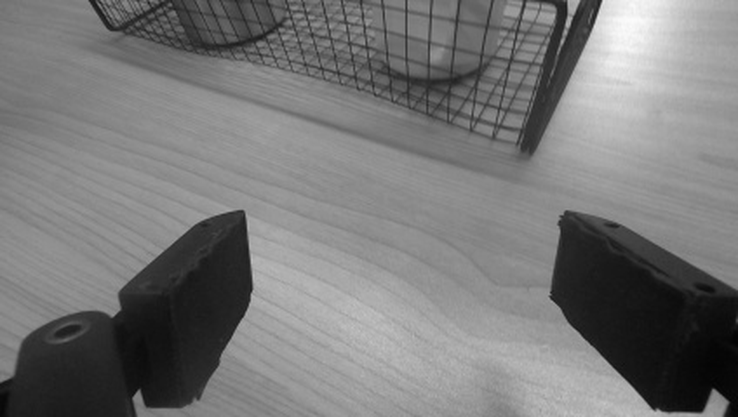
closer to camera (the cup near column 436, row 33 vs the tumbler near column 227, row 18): the cup
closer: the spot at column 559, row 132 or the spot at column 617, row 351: the spot at column 617, row 351
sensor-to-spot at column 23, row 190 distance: 23 centimetres
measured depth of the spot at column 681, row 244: 16 centimetres
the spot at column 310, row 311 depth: 16 centimetres
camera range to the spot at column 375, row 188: 20 centimetres
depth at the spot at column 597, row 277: 8 centimetres
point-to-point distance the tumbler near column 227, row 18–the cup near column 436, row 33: 17 centimetres
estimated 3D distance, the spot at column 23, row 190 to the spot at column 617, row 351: 30 centimetres
